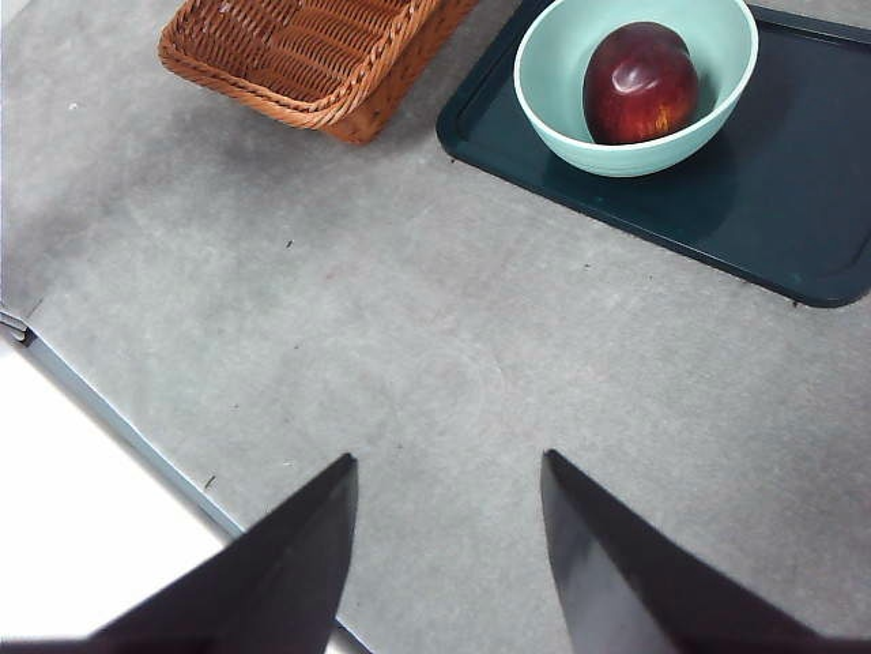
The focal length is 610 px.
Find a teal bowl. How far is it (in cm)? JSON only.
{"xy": [717, 27], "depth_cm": 32.1}
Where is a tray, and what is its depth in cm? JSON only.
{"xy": [769, 205], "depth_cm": 32.2}
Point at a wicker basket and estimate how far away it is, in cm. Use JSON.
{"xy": [331, 67], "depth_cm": 45.2}
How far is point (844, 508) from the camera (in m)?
0.263
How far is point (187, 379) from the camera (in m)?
0.391
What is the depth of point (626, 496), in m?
0.290
